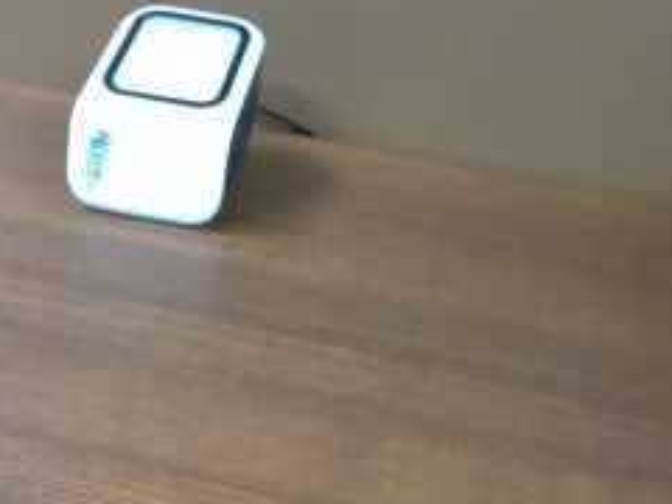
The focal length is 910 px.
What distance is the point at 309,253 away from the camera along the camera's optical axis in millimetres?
510

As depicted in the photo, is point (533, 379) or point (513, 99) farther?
point (513, 99)

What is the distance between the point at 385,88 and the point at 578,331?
234 millimetres

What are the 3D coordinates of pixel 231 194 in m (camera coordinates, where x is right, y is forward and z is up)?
(-0.063, 0.558, 0.036)

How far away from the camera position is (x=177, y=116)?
0.500 metres

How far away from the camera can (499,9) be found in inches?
22.87

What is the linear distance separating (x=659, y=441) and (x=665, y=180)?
0.267 metres

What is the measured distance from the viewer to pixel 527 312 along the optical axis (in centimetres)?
48.5

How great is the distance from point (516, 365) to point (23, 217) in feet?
0.907

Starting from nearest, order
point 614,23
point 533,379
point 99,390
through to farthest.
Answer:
point 99,390 < point 533,379 < point 614,23

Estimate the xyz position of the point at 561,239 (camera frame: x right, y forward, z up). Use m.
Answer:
(0.140, 0.560, 0.008)

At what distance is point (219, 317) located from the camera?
1.467ft

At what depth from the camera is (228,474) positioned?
359 millimetres

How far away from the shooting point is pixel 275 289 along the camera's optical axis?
1.559ft

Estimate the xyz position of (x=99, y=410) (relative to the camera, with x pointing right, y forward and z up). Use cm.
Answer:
(-9.6, 38.0, -6.4)

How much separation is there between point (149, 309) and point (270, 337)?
0.061 m

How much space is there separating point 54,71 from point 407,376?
38.3 cm

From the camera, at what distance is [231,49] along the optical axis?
0.545 m

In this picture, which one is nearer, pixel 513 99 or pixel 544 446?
pixel 544 446

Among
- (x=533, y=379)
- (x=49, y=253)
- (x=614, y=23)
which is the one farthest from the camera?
(x=614, y=23)

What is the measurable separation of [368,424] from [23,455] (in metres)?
0.137

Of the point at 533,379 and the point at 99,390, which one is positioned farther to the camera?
the point at 533,379

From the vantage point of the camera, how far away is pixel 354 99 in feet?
2.069
